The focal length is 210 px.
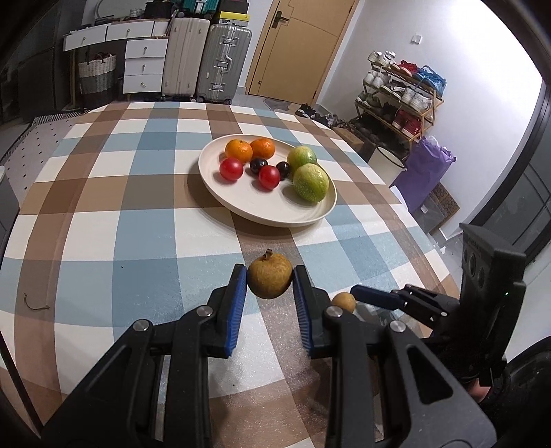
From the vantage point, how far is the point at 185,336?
0.202ft

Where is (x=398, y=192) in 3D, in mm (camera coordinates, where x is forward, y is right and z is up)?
(1368, 963, 181)

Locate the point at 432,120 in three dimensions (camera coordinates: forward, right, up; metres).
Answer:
(1.209, 1.317, 0.777)

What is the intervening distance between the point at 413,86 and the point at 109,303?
6.653ft

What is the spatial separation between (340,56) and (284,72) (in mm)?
970

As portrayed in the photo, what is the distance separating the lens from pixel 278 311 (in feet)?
0.641

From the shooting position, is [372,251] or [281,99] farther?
[281,99]

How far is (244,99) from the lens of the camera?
2.367 m

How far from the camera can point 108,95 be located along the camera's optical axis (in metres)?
1.325

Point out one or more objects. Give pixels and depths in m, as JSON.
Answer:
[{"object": "table", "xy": [138, 224], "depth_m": 0.210}, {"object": "brown fruit", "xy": [269, 274], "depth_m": 0.116}]

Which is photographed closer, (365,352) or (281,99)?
(365,352)

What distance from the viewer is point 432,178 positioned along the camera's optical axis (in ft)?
3.835

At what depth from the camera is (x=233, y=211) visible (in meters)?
0.244

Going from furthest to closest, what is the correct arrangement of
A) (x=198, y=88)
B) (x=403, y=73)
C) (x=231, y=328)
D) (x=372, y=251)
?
(x=198, y=88) → (x=403, y=73) → (x=372, y=251) → (x=231, y=328)

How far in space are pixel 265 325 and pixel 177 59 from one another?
212.3 cm

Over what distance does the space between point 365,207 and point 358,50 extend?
304.7 cm

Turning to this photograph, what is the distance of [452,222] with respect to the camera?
4.003 feet

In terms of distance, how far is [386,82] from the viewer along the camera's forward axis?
136.4 centimetres
